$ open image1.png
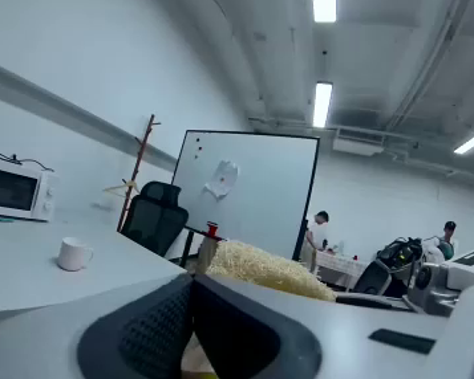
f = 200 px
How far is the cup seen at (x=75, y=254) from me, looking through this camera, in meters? 0.48 m
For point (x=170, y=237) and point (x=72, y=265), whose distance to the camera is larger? point (x=170, y=237)
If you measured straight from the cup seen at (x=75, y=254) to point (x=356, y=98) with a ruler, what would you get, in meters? 3.92 m
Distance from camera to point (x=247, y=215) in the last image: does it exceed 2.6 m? no
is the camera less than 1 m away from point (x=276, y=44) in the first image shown no
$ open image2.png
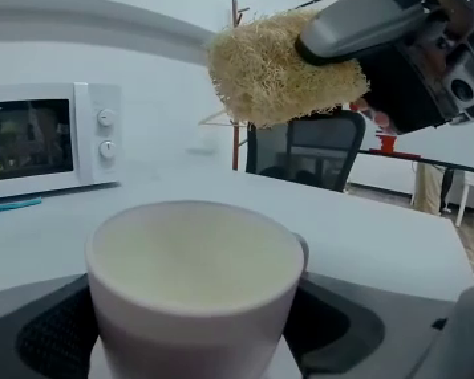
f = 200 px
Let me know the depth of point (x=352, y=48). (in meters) 0.09 m
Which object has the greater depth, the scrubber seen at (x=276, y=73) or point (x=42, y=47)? point (x=42, y=47)
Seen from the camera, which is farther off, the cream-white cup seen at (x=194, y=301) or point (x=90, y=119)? point (x=90, y=119)
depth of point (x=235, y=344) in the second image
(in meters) 0.07 m
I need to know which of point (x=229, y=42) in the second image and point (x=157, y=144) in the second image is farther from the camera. point (x=157, y=144) in the second image
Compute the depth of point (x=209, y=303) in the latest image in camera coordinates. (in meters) 0.06 m
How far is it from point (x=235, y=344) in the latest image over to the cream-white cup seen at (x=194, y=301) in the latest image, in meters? 0.03 m
